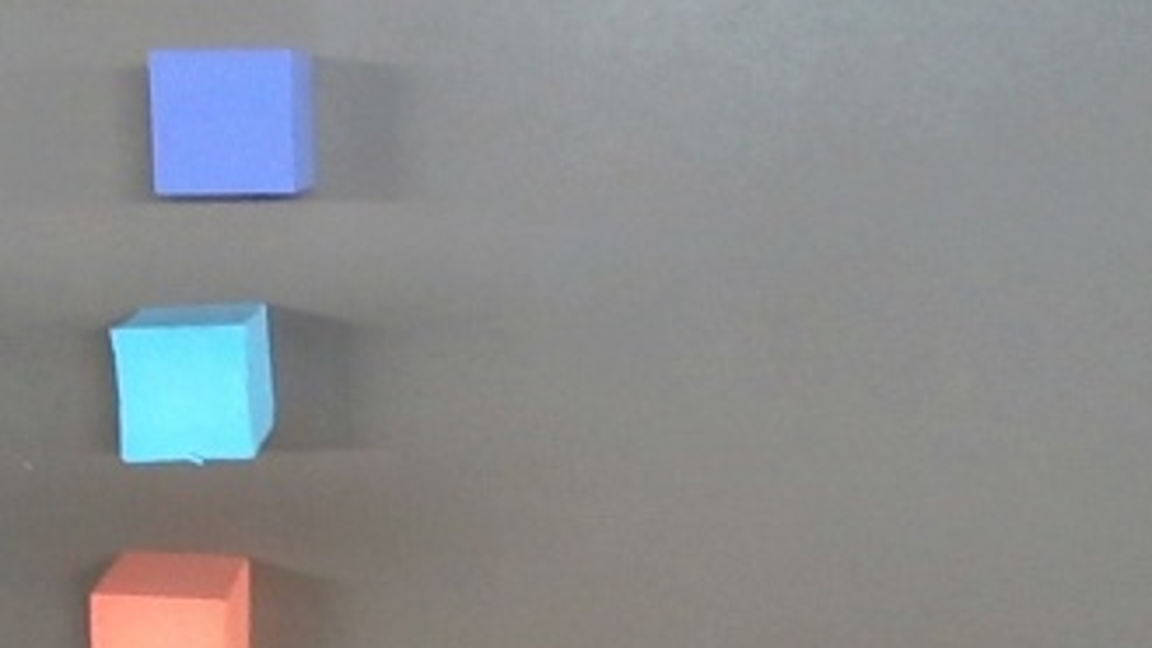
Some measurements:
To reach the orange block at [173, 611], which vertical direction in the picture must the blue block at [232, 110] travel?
down
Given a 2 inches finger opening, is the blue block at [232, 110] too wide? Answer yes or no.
yes
